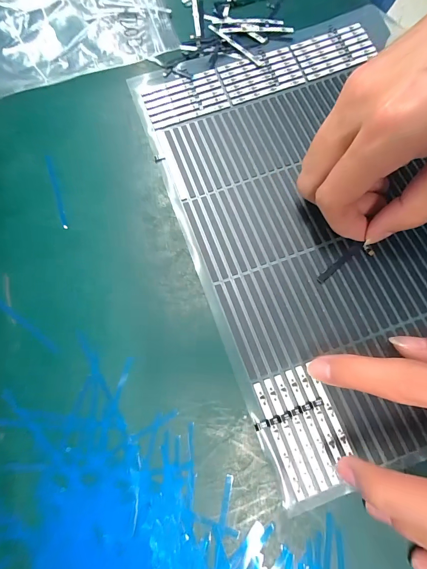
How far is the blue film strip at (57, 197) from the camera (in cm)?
21.2
